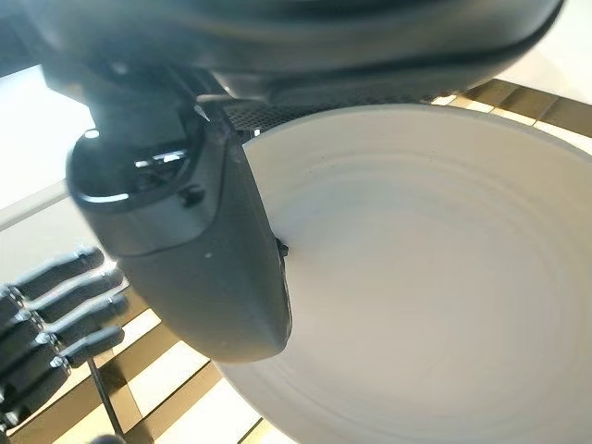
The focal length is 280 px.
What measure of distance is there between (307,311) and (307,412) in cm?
7.7

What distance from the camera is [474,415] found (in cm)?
14.1

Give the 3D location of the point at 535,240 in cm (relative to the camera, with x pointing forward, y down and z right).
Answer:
(10.2, 0.4, 8.8)

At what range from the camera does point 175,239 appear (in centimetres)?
5.1

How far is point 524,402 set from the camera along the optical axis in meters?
0.128

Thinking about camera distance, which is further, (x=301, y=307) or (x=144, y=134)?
(x=301, y=307)

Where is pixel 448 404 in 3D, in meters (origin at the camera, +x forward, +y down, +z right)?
(0.147, 0.092, 0.081)

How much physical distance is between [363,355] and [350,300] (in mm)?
40

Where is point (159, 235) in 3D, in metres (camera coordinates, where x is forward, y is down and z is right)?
(0.050, 0.001, -0.024)

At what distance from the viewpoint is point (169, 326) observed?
7.0cm

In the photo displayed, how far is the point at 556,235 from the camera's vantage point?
95 millimetres

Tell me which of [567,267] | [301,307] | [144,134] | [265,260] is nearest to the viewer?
[144,134]

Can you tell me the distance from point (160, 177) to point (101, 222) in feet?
0.046

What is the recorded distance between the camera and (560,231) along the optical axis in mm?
93

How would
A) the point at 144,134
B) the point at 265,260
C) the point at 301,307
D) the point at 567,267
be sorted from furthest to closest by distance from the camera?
the point at 301,307 → the point at 567,267 → the point at 265,260 → the point at 144,134

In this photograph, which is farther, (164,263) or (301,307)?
(301,307)

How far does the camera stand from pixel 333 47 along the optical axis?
51 mm

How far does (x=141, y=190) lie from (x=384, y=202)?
9.6cm

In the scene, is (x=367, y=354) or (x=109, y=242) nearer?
(x=109, y=242)

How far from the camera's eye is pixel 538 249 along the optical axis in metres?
0.103

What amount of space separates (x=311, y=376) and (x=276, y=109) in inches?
6.18

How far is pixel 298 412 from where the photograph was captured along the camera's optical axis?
7.01 inches
